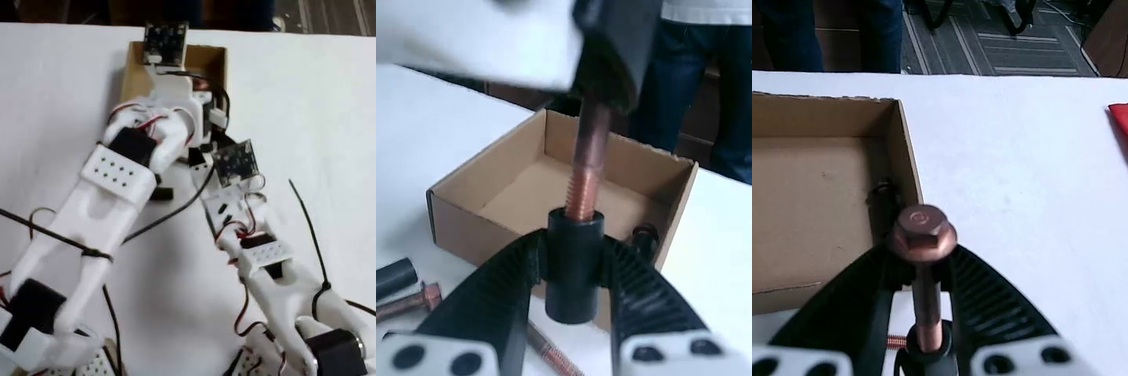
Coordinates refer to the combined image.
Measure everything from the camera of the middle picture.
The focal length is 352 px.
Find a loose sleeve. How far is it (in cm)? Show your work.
Pixel: (383, 280)
Edge pixels: (378, 270), (389, 295)
Apparent size = √((389 - 378)² + (295 - 270)²) = 27 px
Physical size ≈ 1.8 cm
Distance = focal length · physical size / apparent size = 352 · 1.8 / 27 = 23.5 cm
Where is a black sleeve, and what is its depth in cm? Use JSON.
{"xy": [573, 274], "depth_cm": 12.4}
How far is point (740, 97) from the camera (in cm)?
86.5
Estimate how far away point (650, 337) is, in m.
0.08
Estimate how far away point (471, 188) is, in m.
0.28
